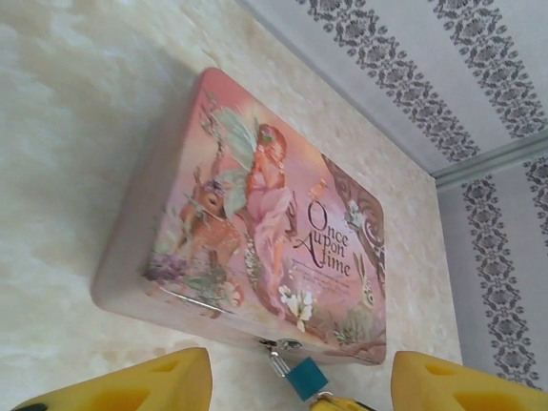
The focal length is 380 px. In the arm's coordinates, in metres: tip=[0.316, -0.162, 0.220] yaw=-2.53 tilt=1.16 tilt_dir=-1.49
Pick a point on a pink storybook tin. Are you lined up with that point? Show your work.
Pink storybook tin: at (246, 242)
Where the gripper would land if lowered straight down: (29, 392)
Error right in the image ≈ 0.078 m
Error up in the image ≈ 0.096 m
Image right, in the arm's axes = (cos(yaw), sin(yaw)) = (cos(-2.53), sin(-2.53)) = (-0.819, -0.574)
Image up, in the arm's axes = (-sin(yaw), cos(yaw)) = (0.574, -0.819)
Move = error right × image right + error up × image up = 0.078 × (-0.819, -0.574) + 0.096 × (0.574, -0.819) = (-0.009, -0.123) m
New position = tip + move = (0.316, -0.162) + (-0.009, -0.123) = (0.307, -0.285) m
Length of the move = √((-0.009)² + (-0.123)²) = 0.123 m
Lined up (within 0.02 m)? 0.123 ≥ 0.02, so no
